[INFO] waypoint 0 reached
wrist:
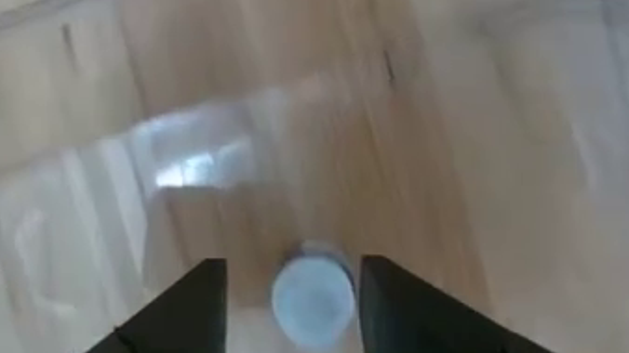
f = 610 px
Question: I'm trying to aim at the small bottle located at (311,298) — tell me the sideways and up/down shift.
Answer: Shift it 0.6cm right and 2.1cm down.

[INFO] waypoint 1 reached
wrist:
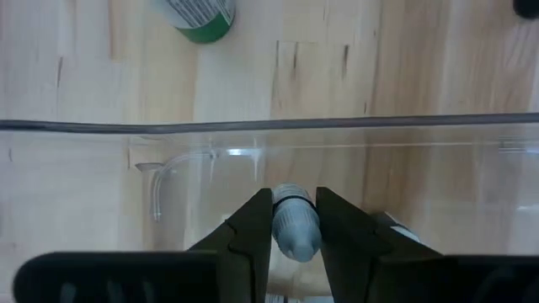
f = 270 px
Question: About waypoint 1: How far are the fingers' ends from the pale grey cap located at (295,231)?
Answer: 2.1cm from the fingertips.

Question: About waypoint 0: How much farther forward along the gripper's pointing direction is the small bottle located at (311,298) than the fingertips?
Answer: Roughly 3.2cm ahead of the tips.

